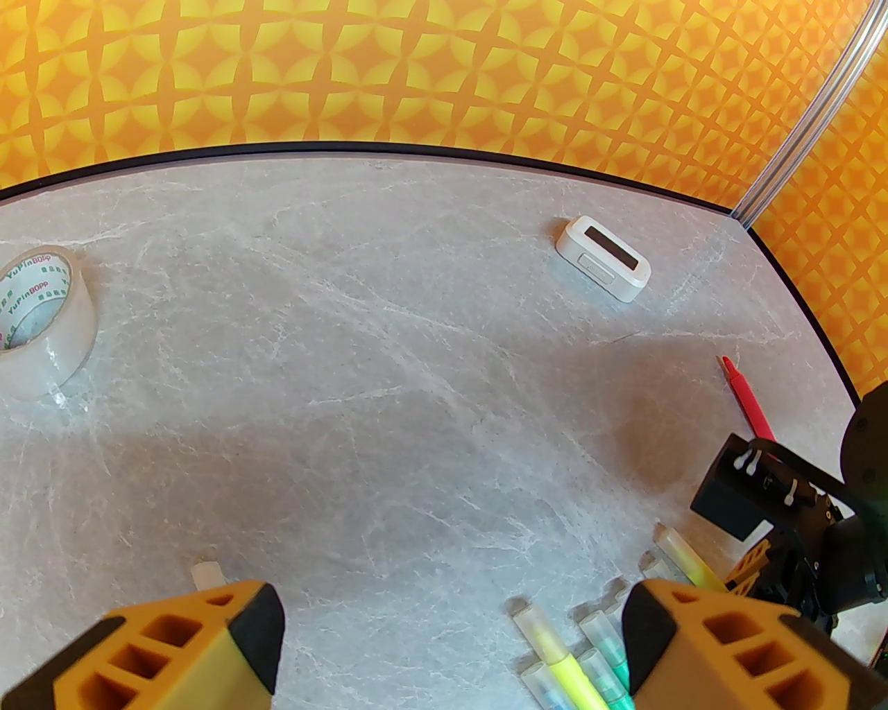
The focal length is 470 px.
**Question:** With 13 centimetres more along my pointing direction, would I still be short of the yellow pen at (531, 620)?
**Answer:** no

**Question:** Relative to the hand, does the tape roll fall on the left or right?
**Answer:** left

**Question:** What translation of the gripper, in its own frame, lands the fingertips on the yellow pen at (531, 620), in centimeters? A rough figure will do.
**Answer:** 6 right, 13 down, 7 forward

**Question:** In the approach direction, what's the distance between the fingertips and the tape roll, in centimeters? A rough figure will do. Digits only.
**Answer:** 13

